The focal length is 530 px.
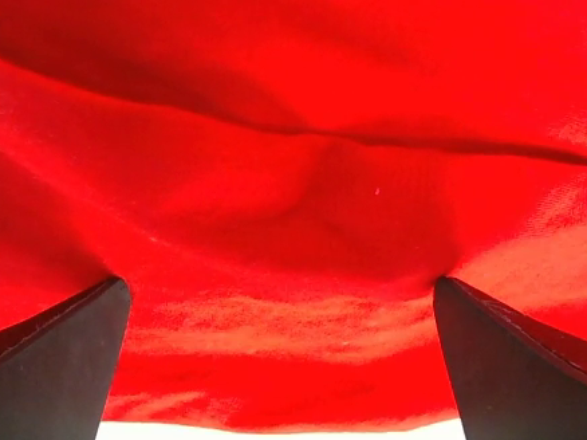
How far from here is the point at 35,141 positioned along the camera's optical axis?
0.354ft

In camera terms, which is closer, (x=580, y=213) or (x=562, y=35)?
(x=562, y=35)

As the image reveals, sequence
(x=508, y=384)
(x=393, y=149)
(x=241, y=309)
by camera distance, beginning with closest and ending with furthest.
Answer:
(x=508, y=384) → (x=393, y=149) → (x=241, y=309)

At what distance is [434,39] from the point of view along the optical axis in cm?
10.5

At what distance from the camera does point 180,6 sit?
95 millimetres

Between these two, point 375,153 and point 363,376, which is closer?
point 375,153

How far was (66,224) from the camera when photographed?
0.418ft

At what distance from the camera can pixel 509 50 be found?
108 mm

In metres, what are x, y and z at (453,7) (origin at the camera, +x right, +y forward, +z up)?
(0.031, 0.101, 0.040)

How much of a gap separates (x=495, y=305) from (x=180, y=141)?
78 millimetres

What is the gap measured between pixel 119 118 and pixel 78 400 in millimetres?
62

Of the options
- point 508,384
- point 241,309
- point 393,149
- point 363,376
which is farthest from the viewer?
point 363,376

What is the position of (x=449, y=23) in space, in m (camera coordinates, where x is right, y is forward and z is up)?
(0.030, 0.103, 0.038)

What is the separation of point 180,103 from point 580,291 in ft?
0.448

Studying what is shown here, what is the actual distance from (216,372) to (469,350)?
0.086m

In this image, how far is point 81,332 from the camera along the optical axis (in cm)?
11.7

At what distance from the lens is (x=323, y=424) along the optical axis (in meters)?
0.188

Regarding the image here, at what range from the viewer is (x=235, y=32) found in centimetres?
10.0

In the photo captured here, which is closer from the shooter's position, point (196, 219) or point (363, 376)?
point (196, 219)

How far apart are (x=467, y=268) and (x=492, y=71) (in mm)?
57

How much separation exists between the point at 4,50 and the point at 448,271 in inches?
4.61

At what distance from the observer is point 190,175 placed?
0.383ft

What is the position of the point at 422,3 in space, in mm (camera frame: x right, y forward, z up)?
(24, 100, 41)
